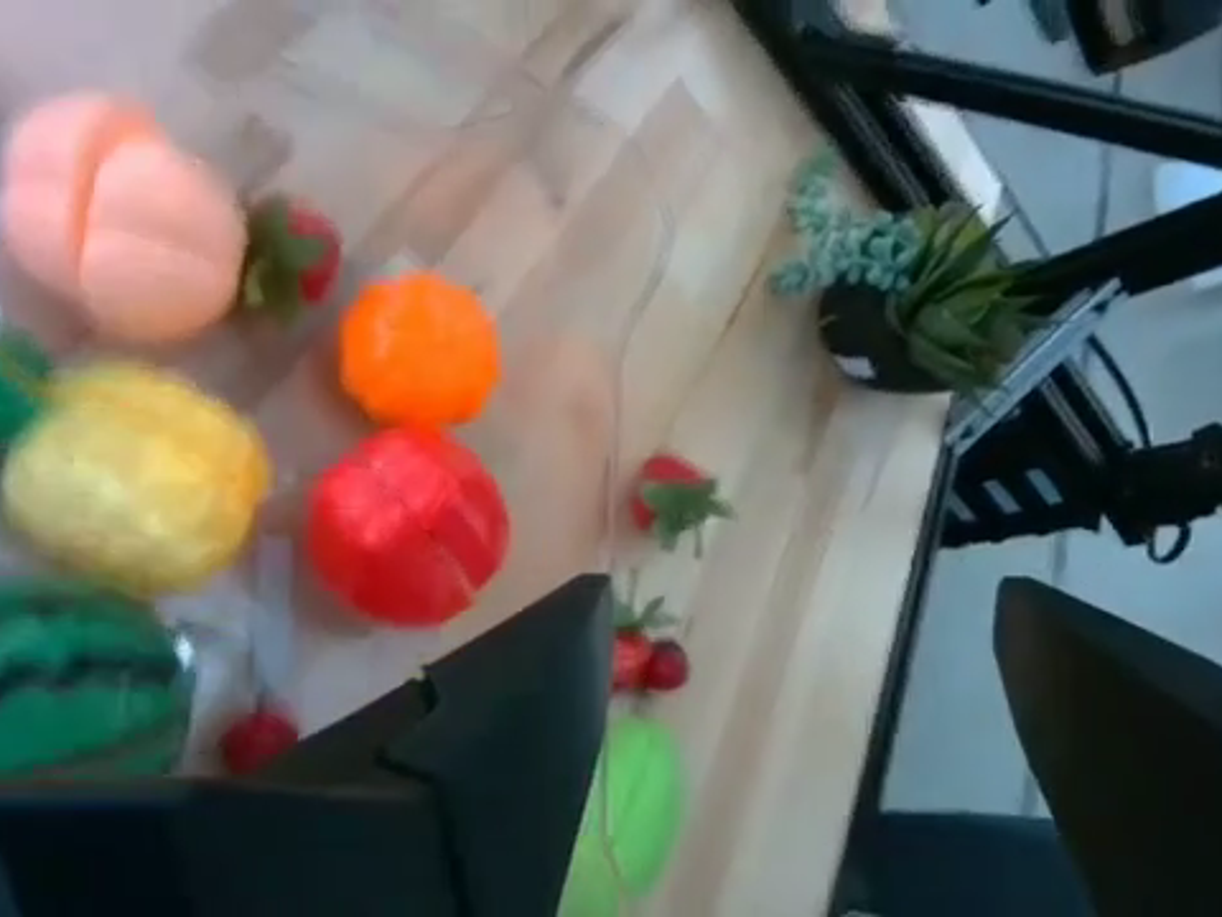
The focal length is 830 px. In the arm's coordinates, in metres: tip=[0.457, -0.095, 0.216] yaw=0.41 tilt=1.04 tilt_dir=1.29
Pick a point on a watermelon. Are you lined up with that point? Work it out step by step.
Watermelon: pixel (49, 673)
Spot straight below the gripper: (259, 710)
Offset right in the image ≈ -0.058 m
Offset up in the image ≈ 0.000 m
Image right, in the arm's axes = (cos(yaw), sin(yaw)) = (cos(0.41), sin(0.41)) = (0.917, 0.399)
Image up, in the arm's axes = (-sin(yaw), cos(yaw)) = (-0.399, 0.917)
Move = offset right · image right + offset up · image up = -0.058 · (0.917, 0.399) + 0.000 · (-0.399, 0.917) = (-0.053, -0.023) m
Goal = tip + move = (0.457, -0.095) + (-0.053, -0.023) = (0.404, -0.118) m
Distance to move = √((-0.053)² + (-0.023)²) = 0.058 m
Lined up (within 0.02 m)? 0.058 ≥ 0.02, so no
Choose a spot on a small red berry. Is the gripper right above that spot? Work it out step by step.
Small red berry: pixel (665, 666)
Spot straight below the gripper: (259, 710)
Offset right in the image ≈ 0.134 m
Offset up in the image ≈ 0.025 m
Image right, in the arm's axes = (cos(yaw), sin(yaw)) = (cos(0.41), sin(0.41)) = (0.917, 0.399)
Image up, in the arm's axes = (-sin(yaw), cos(yaw)) = (-0.399, 0.917)
Move = offset right · image right + offset up · image up = 0.134 · (0.917, 0.399) + 0.025 · (-0.399, 0.917) = (0.113, 0.076) m
Goal = tip + move = (0.457, -0.095) + (0.113, 0.076) = (0.570, -0.019) m
Distance to move = √(0.113² + 0.076²) = 0.136 m
Lined up (within 0.02 m)? 0.136 ≥ 0.02, so no
